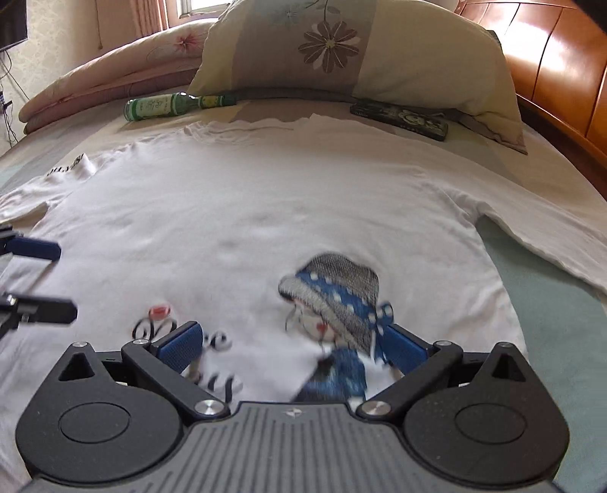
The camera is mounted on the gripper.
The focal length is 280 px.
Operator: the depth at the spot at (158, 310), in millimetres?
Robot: It's about 162 millimetres away.
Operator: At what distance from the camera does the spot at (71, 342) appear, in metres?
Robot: 0.142 metres from the camera.
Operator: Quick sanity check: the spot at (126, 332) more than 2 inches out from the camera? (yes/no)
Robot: yes
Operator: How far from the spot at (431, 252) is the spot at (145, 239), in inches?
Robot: About 8.7 inches.
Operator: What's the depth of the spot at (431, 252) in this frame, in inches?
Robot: 7.4 inches or so.
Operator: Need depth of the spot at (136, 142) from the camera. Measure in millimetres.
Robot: The depth is 373 millimetres.
